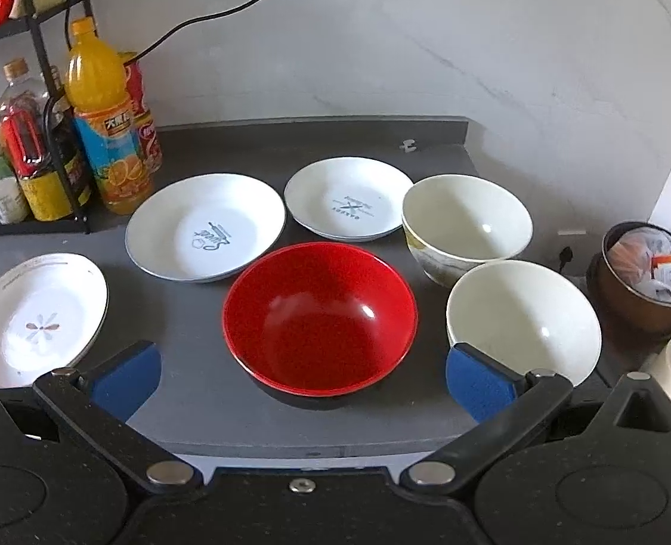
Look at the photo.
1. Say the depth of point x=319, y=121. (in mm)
704 mm
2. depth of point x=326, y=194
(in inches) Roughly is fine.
25 in
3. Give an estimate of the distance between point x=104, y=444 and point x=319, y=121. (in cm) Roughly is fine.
70 cm
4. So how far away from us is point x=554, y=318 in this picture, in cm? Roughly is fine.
43 cm
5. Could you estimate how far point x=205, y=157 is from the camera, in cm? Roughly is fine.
72 cm
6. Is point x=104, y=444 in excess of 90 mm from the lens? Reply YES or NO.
NO
